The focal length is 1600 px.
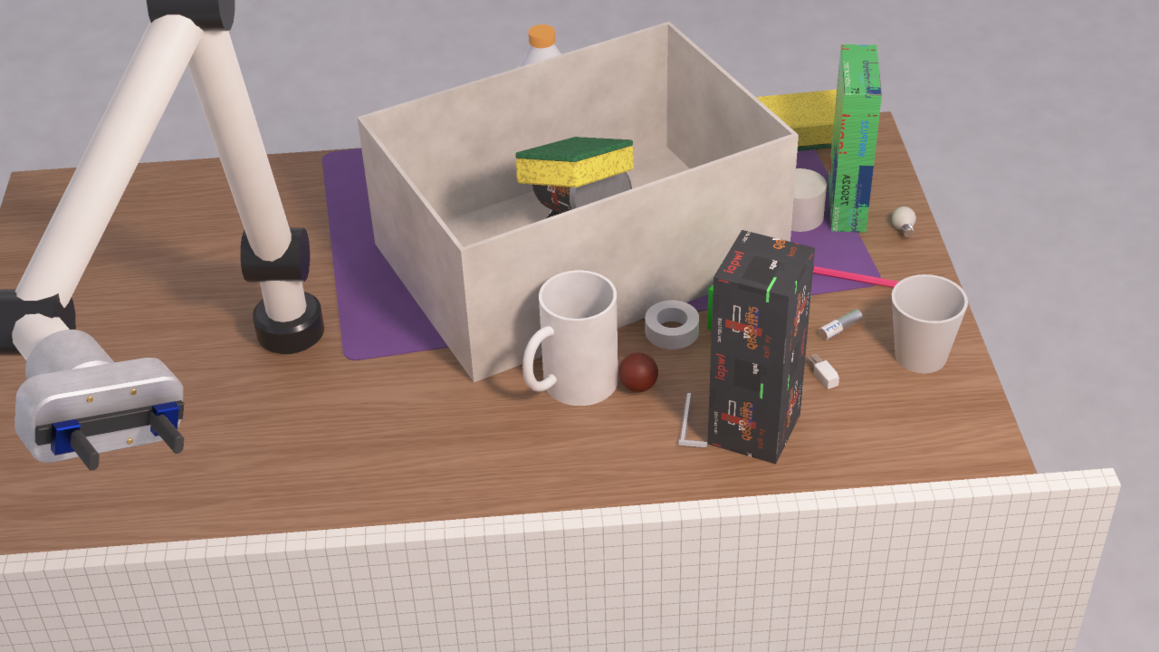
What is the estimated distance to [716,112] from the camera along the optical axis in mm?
1770

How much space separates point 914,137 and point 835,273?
4.514 ft

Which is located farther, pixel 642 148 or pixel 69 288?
pixel 642 148

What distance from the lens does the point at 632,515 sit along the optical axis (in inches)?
51.83

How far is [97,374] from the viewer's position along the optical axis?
47.51 inches

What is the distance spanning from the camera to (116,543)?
147.2 centimetres

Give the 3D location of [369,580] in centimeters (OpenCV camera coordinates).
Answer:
(-17.4, 21.2, 133.0)

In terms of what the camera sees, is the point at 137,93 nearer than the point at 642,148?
Yes

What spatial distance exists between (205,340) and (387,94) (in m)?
1.570

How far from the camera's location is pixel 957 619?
4.687 feet

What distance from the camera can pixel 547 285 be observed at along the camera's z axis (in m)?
1.560

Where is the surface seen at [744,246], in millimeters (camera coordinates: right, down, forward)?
(148, -71, 1437)

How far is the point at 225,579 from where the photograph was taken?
1314 millimetres

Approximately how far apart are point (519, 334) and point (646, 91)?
39.3cm

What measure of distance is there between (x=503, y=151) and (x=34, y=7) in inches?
81.22

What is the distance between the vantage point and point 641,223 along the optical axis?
63.01 inches

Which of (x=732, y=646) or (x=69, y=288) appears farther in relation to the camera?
(x=732, y=646)
